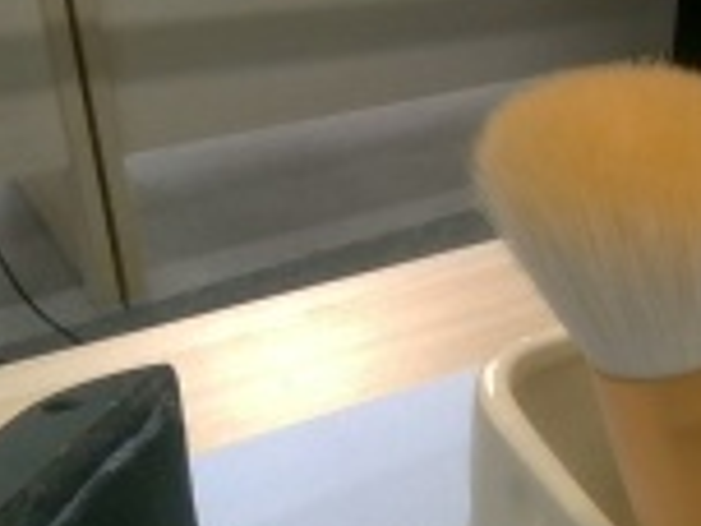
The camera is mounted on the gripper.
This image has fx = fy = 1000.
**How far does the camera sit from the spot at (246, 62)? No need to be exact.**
1.47 meters.

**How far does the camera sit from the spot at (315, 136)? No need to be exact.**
1.72 meters.

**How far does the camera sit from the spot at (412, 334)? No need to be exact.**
0.40 meters.

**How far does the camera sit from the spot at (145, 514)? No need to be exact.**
0.09 meters.

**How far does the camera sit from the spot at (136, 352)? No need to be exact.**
0.39 meters.

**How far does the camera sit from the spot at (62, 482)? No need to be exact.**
0.08 meters.

